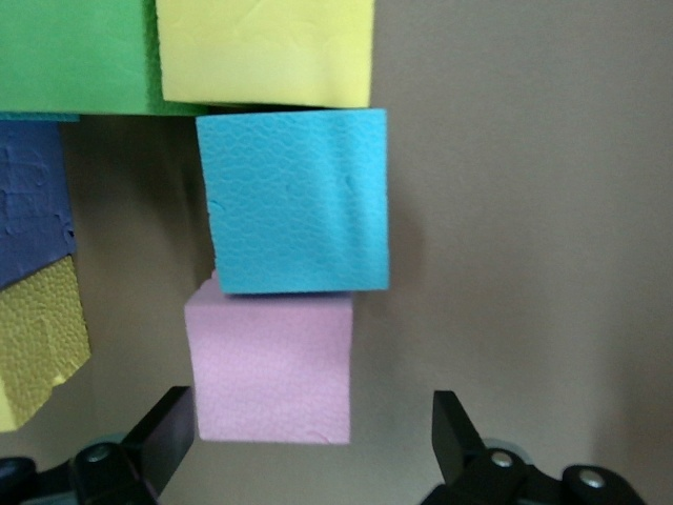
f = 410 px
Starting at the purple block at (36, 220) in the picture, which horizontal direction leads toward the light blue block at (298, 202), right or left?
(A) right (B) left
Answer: (A) right
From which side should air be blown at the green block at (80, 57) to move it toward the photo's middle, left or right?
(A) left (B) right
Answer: (A) left
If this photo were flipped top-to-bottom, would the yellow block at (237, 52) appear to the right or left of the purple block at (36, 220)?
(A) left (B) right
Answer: (B) right
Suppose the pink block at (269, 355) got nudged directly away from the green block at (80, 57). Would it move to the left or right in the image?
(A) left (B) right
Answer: (B) right
